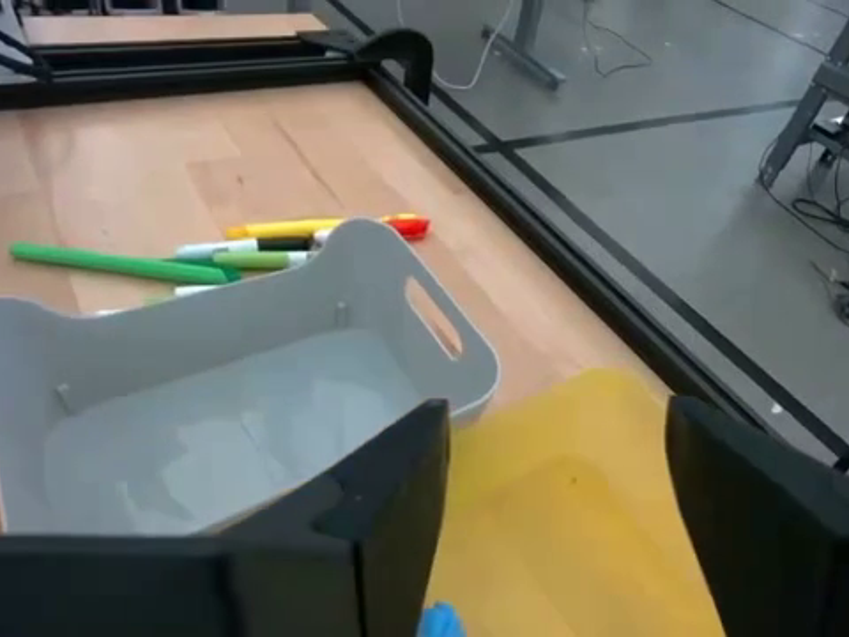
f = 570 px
Input: how much left or right till im lined up with the yellow tray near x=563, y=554
In centimetres, please. No need to be exact.
Output: 2 cm right or so.
Input: How much more forward travel do the fingers need to be level with the yellow tray, in centimetres? No need to be exact.
Output: About 13 cm, forward only.
Input: I'd like to know the vertical offset, gripper frame, from my fingers' line to the yellow tray. In centimetres, please. No need to be exact.
Output: Moving 15 cm down aligns it.
